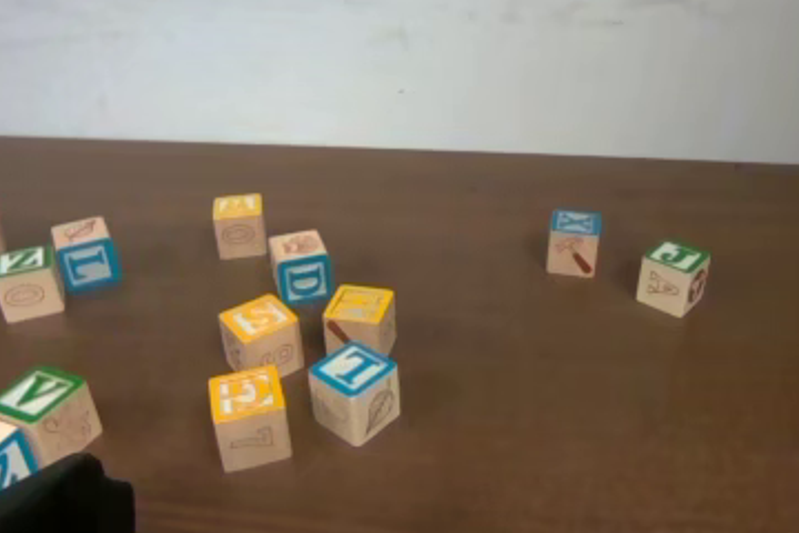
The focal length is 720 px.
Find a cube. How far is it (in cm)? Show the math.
Position in the image: (249, 403)
Edges: (240, 371), (259, 465)
Size in pixels = sqrt((259 - 240)^2 + (465 - 371)^2) = 96 px
Physical size: about 4.2 cm
Distance = focal length * physical size / size in pixels = 720 * 4.2 / 96 = 31.5 cm
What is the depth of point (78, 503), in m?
0.083
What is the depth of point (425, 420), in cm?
34.5
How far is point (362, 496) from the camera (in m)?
0.304
